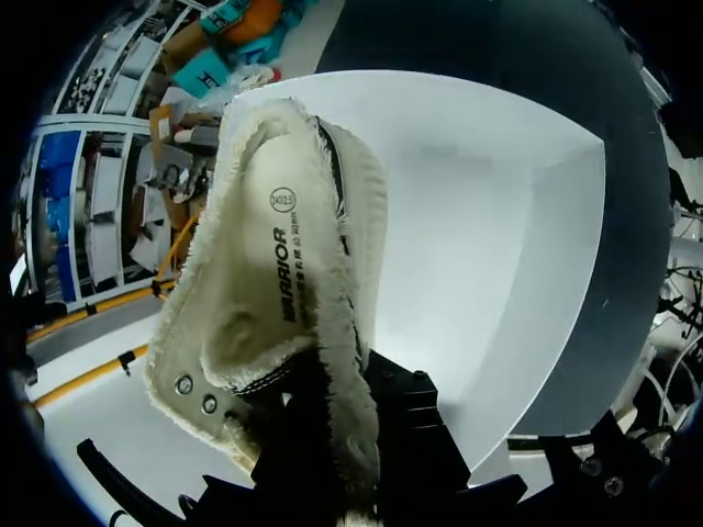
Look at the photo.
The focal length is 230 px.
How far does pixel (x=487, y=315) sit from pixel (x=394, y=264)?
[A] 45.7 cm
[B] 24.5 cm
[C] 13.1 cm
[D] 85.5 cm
[C] 13.1 cm
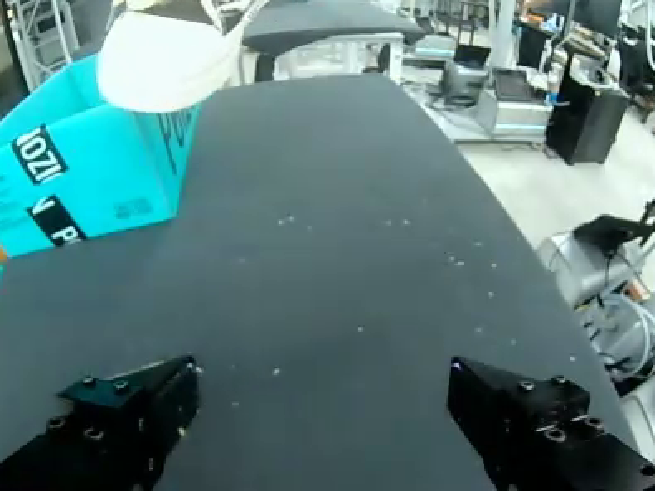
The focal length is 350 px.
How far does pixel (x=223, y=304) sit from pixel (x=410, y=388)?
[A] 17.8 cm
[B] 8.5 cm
[A] 17.8 cm
